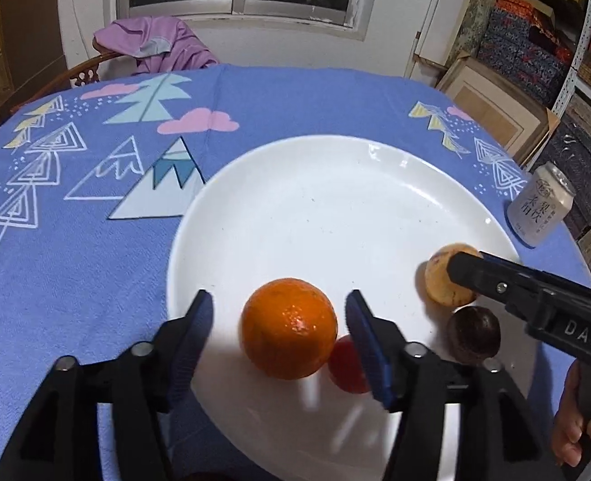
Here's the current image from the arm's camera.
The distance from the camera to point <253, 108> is 29.3 cm.
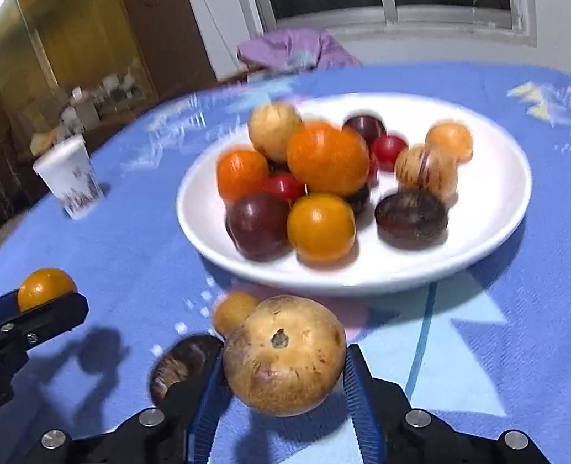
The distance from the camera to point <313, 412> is 13.8 cm.
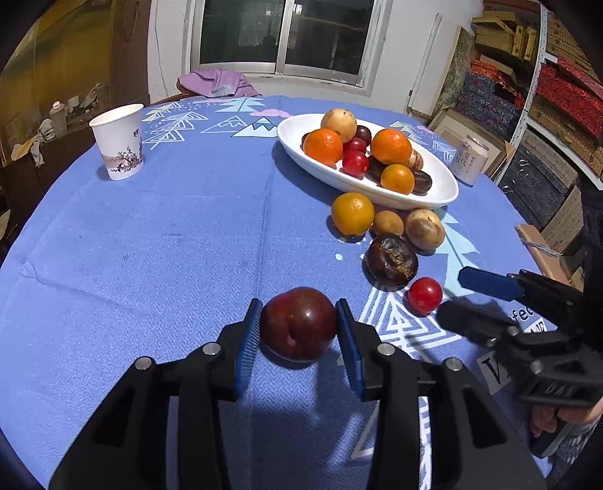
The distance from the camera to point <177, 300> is 13.7 cm.
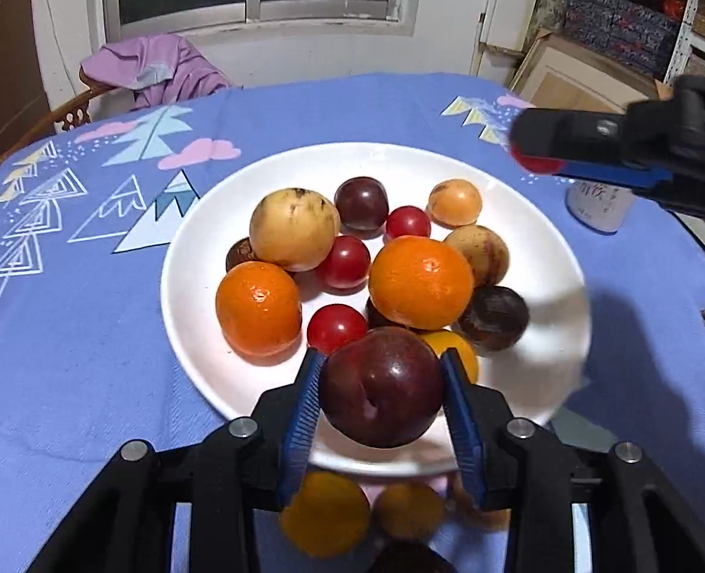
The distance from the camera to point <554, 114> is 10.3 cm.
